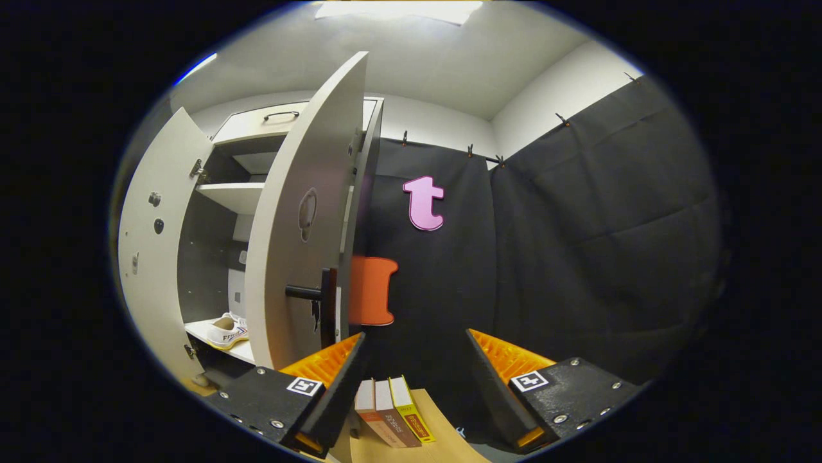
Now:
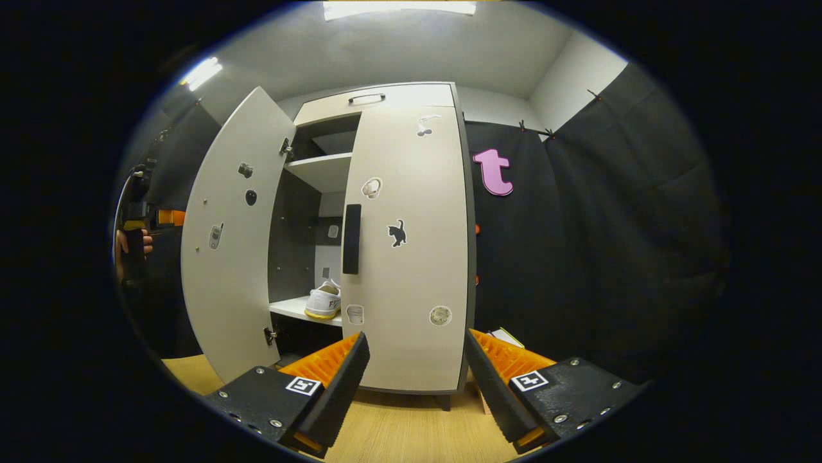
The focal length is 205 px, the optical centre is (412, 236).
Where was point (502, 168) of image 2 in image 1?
[434, 199]
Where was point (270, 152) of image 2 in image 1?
[180, 176]
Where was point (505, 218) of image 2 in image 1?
[428, 257]
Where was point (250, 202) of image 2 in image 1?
[158, 230]
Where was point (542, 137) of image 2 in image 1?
[490, 165]
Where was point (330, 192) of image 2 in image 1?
[245, 214]
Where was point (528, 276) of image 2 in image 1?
[449, 319]
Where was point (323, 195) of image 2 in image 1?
[239, 217]
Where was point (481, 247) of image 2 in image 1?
[395, 287]
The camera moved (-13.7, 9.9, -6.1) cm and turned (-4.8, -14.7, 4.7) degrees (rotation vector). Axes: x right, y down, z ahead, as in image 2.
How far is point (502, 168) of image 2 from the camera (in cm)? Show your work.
Match in image 1: (434, 199)
Lens distortion: too large to triangulate
Depth by eye: about 86.8 cm
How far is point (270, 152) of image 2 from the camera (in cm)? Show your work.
Match in image 1: (180, 176)
Lens distortion: too large to triangulate
Depth by eye: about 40.8 cm
